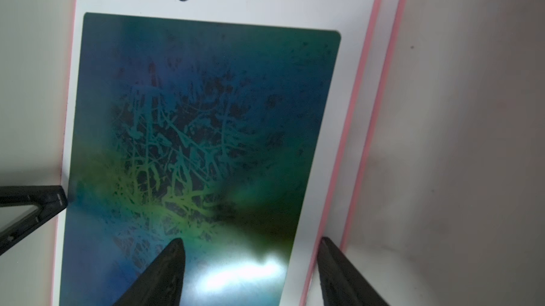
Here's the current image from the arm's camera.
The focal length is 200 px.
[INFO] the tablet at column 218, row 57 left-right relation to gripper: left
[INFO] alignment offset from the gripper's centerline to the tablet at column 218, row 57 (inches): 1 to the left, 3 up
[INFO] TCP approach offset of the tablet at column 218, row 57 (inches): 2
